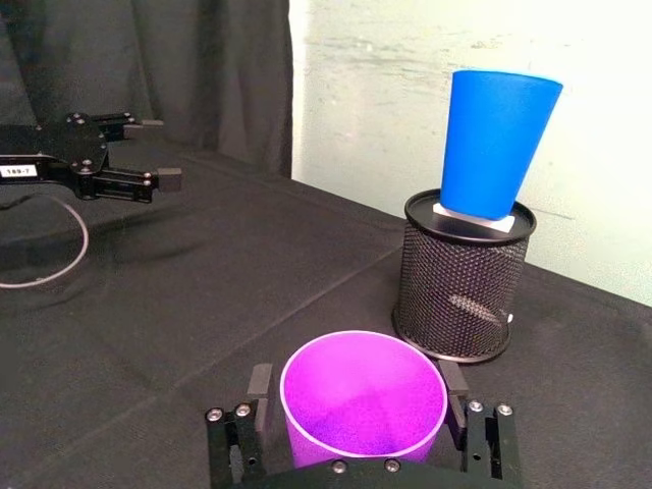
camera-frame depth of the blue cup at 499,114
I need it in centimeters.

I'd say 22 centimeters.

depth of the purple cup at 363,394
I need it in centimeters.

I'd say 17 centimeters.

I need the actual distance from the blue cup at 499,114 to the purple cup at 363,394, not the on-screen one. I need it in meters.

Roughly 0.17 meters in a straight line.

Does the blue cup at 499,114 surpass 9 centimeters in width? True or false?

False

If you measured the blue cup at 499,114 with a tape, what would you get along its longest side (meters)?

0.08 meters or so.

